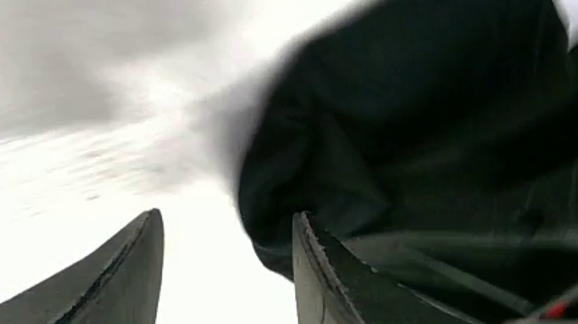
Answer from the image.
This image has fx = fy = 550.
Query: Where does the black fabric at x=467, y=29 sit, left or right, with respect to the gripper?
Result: Right.
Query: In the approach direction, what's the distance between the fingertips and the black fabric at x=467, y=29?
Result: 8.2 cm.
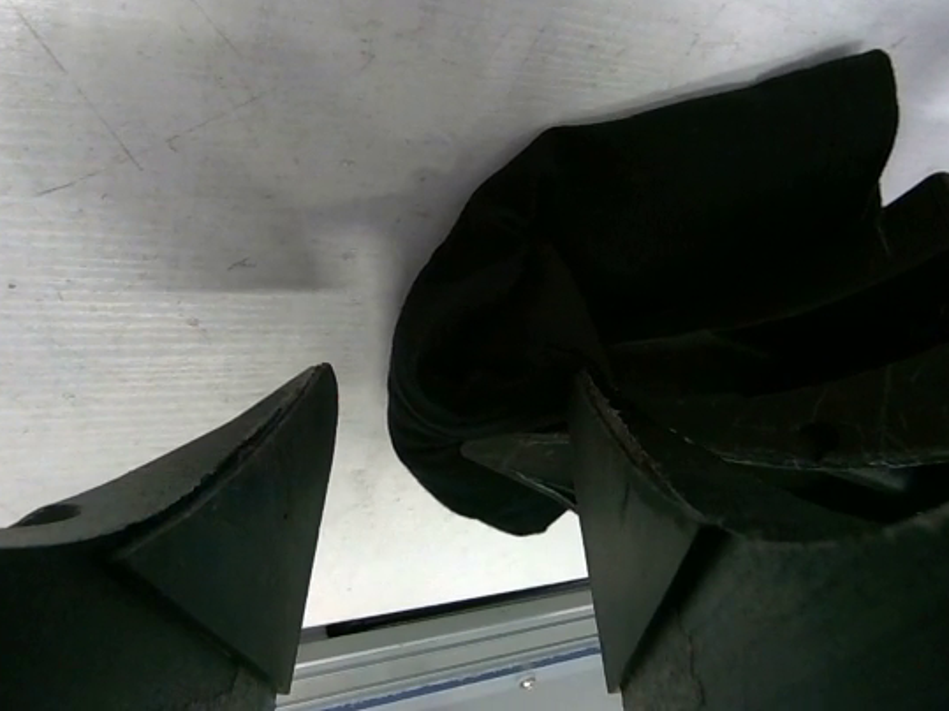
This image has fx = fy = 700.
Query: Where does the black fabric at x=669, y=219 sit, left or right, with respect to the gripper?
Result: Right.
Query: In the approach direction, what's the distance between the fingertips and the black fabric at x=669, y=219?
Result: 4.4 cm.
